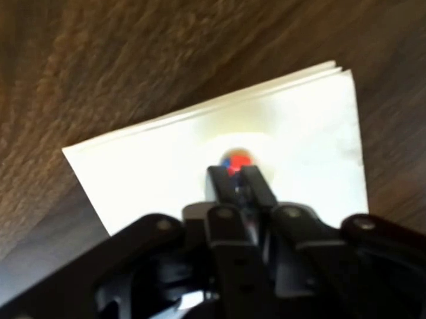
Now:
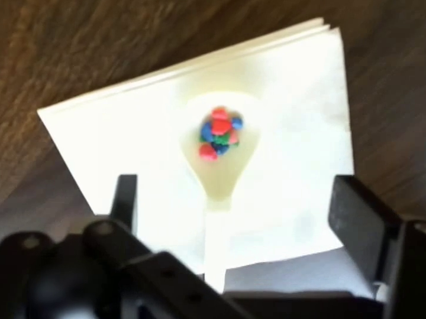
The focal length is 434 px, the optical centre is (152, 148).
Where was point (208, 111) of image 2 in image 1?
[227, 149]
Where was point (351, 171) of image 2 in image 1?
[364, 203]
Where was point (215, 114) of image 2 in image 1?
[233, 152]
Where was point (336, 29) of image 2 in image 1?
[348, 71]
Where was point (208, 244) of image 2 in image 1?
hidden
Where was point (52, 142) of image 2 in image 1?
[76, 177]
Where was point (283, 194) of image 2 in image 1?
hidden
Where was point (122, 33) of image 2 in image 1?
[143, 77]
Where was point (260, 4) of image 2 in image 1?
[275, 49]
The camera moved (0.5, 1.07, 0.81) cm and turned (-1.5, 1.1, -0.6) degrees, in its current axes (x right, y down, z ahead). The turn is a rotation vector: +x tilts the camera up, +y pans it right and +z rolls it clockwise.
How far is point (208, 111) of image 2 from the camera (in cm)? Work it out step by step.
In image 1: (227, 149)
Lens distortion: small
With the camera's turn undone = (227, 149) rotated by (1.5, -1.1, 0.6) degrees = (219, 138)
Disparity in y = 138 - 111 = 27 px
Pixels from centre = 138 - 148 = -10 px
Depth = (focal length * move down - pixels from centre * move ahead) / disparity = (434 * 1.07 - (-10) * 0.81) / 27 = (464.38 - (-8.1)) / 27 = 472.48 / 27 = 17.5 cm
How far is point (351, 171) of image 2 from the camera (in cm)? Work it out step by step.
In image 1: (364, 203)
Lens distortion: small
With the camera's turn undone = (364, 203) rotated by (1.5, -1.1, 0.6) degrees = (353, 193)
Disparity in y = 193 - 171 = 22 px
Pixels from centre = 193 - 148 = 45 px
Depth = (focal length * move down - pixels from centre * move ahead) / disparity = (434 * 1.07 - 45 * 0.81) / 22 = (464.38 - 36.45) / 22 = 427.93 / 22 = 19.5 cm
